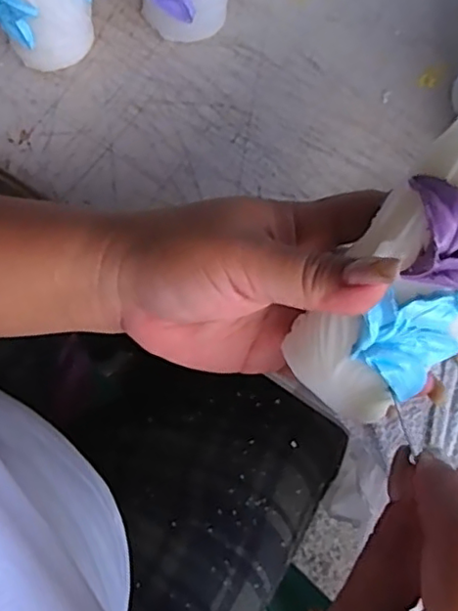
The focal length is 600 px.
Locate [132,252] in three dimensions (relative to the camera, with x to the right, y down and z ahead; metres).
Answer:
(-0.037, -0.021, 0.223)

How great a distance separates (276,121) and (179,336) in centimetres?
15.3

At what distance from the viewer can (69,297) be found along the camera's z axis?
0.796 feet

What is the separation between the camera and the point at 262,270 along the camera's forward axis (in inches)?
8.17

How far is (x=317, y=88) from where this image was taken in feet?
1.113

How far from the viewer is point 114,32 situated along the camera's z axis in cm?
33.3

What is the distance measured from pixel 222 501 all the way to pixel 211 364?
20.2 cm

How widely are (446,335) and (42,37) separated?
0.802 ft

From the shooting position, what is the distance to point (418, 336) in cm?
20.9

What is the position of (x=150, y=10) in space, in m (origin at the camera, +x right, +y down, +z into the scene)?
(-0.047, -0.173, 0.333)

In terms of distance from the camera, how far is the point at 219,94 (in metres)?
0.331

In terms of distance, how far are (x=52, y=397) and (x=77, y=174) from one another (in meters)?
0.242

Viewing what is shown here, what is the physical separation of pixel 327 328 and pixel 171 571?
0.799 feet

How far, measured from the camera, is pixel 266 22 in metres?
0.345

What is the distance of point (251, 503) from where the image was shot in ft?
1.414

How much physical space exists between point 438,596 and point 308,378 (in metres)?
0.080

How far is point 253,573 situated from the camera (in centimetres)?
41.7

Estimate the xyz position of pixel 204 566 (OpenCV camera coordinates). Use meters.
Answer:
(-0.018, 0.167, 0.397)
